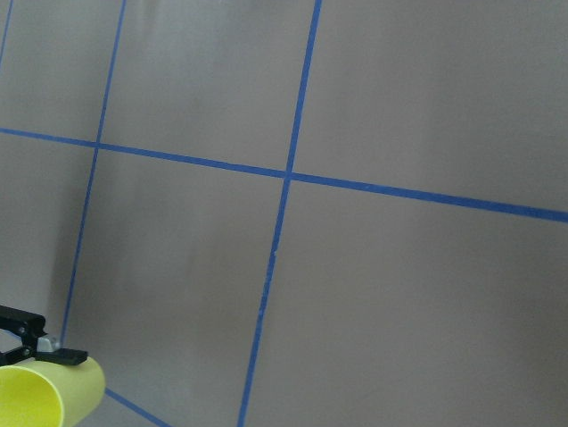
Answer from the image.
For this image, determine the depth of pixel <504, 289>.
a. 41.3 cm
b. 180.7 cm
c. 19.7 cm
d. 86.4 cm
a.
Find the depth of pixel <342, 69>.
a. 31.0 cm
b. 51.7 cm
b.
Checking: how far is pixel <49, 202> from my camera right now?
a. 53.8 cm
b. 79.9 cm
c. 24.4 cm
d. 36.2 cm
b.
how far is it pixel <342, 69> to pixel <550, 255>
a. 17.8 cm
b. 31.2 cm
b.
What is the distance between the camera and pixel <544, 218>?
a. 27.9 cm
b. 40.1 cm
b.
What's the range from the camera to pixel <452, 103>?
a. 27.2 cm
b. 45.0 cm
b.
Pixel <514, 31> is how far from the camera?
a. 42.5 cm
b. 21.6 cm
a.
